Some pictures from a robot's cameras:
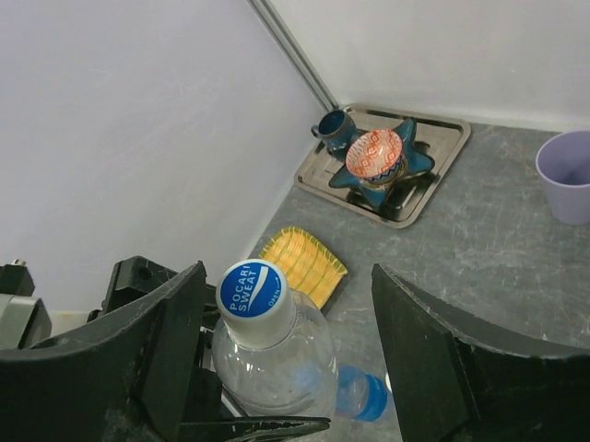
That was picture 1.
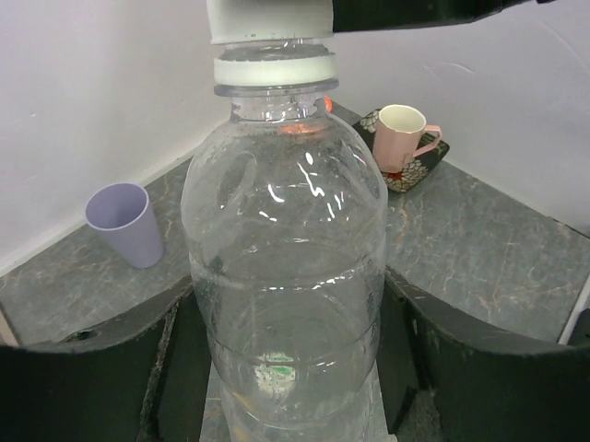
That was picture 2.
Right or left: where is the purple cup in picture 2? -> Left
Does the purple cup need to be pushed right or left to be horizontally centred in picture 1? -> Left
